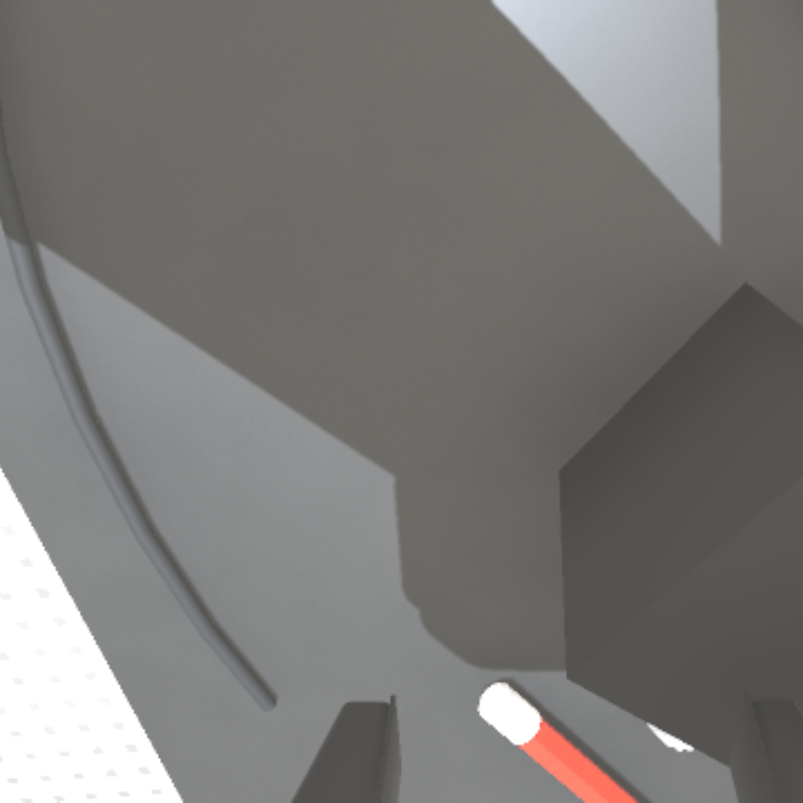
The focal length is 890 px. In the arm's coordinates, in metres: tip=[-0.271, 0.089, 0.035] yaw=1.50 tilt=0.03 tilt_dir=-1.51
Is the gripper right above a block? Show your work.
Block: pixel (786, 552)
Going straight down, the gripper lands at: (559, 468)
Offset right in the image ≈ 0.031 m
Offset up in the image ≈ 0.027 m, ignoring height (the point only appears below the landing spot because of the viewpoint)
Image right, in the arm's axes = (cos(yaw), sin(yaw)) = (cos(1.50), sin(1.50)) = (0.071, 0.997)
Image up, in the arm's axes = (-sin(yaw), cos(yaw)) = (-0.997, 0.071)
Move = offset right × image right + offset up × image up = 0.031 × (0.071, 0.997) + 0.027 × (-0.997, 0.071) = (-0.025, 0.033) m
Goal = tip + move = (-0.271, 0.089) + (-0.025, 0.033) = (-0.296, 0.122) m
Distance to move = √((-0.025)² + 0.033²) = 0.041 m
Lined up (within 0.02 m)? 0.041 ≥ 0.02, so no
